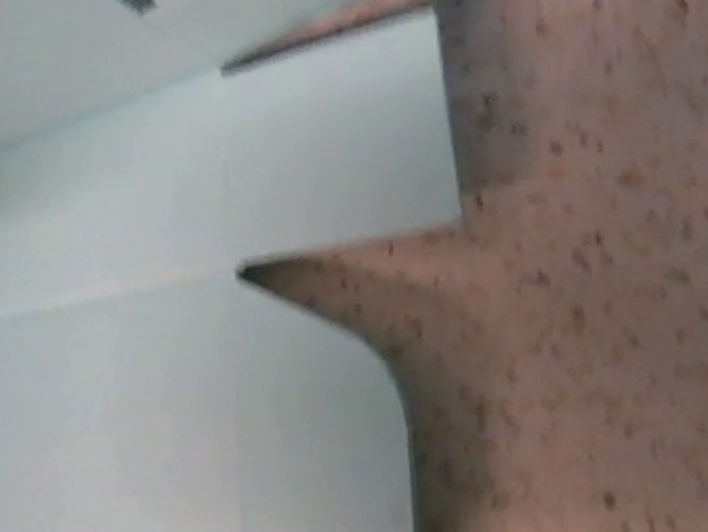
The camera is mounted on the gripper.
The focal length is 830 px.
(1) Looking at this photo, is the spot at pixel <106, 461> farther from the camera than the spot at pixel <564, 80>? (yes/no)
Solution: Yes.
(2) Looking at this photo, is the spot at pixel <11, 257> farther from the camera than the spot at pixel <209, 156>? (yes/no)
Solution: Yes.
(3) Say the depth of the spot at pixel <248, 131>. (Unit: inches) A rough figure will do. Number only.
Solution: 7
